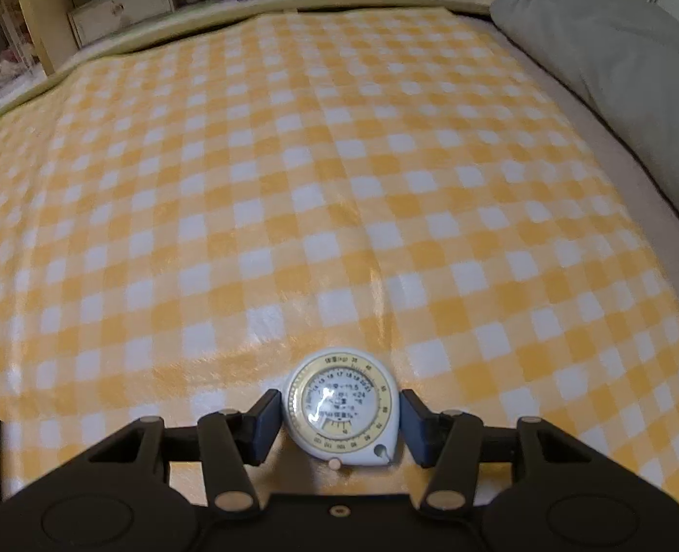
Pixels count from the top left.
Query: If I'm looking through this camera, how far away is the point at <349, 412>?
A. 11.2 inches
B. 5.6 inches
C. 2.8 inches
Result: B
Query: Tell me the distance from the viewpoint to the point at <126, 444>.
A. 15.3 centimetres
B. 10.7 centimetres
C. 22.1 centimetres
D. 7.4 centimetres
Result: D
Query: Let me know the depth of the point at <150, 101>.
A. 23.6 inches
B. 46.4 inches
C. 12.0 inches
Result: C
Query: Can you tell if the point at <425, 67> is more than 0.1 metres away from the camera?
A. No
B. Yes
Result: B
